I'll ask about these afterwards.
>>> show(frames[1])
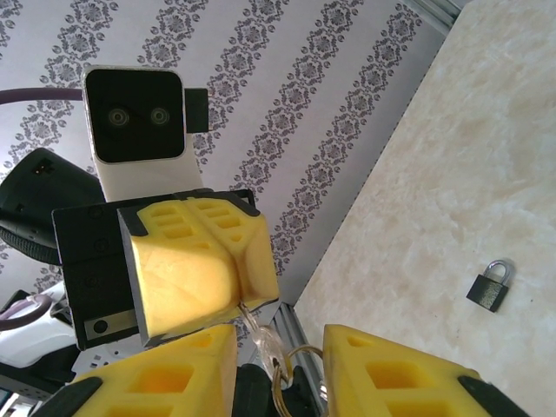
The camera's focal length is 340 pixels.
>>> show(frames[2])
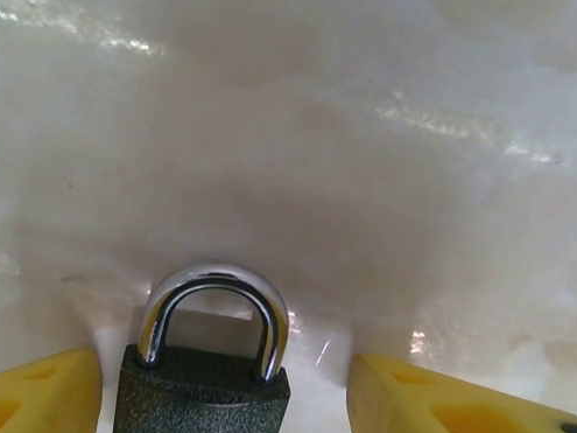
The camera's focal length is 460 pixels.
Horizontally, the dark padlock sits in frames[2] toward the left.
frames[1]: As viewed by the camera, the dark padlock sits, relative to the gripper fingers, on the right.
